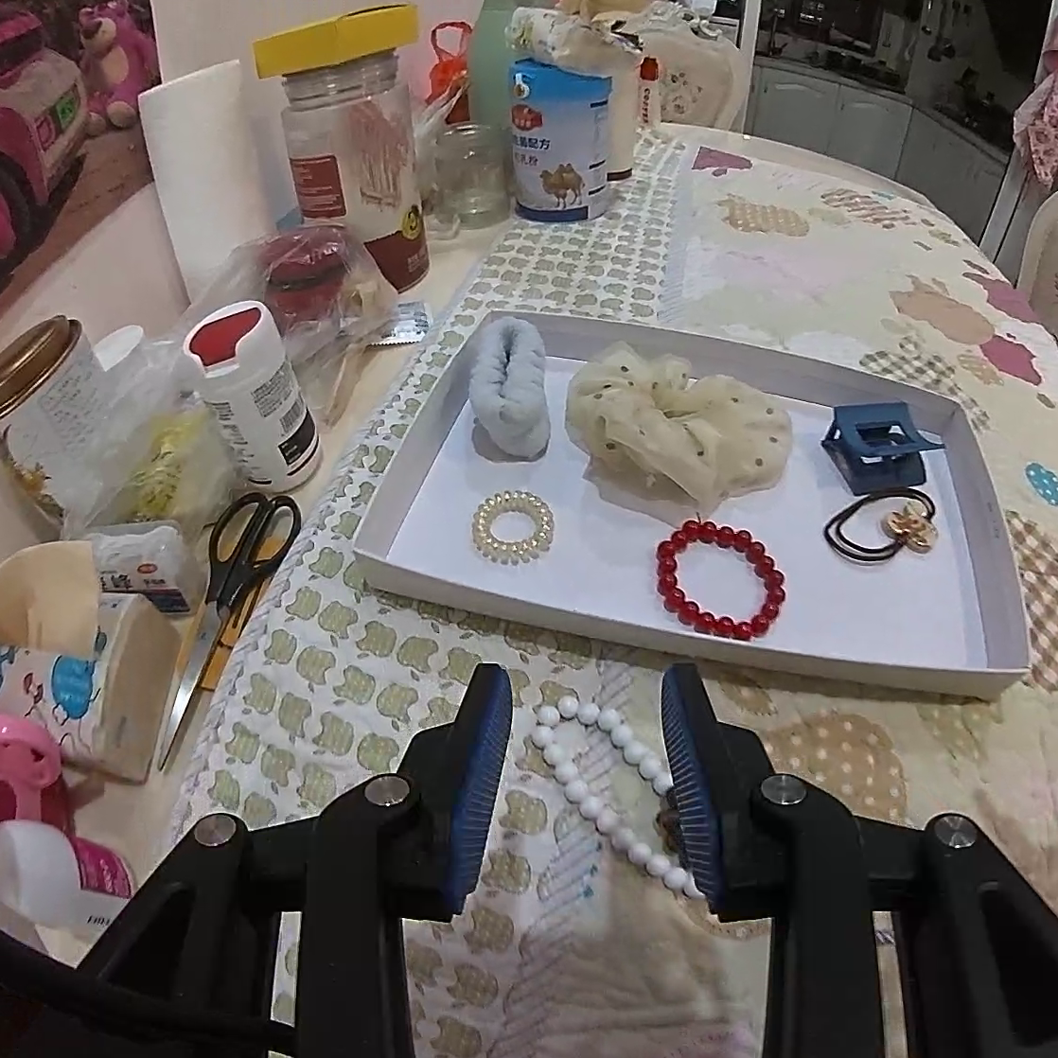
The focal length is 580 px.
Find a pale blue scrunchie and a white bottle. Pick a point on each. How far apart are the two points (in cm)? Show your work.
Pale blue scrunchie: at (506, 389), depth ≈ 30.7 cm
White bottle: at (238, 359), depth ≈ 24.5 cm
Gap in the image plane ≈ 13.1 cm
Depth gap = 30.7 - 24.5 = 6.2 cm
Straight-line distance = √(gap in the image plane² + depth gap²) = √(13.1² + 6.2²) = 14.5 cm
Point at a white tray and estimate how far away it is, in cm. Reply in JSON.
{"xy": [938, 620], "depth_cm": 27.1}
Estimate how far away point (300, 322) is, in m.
0.346
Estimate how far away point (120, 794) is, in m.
0.202
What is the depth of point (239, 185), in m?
0.310
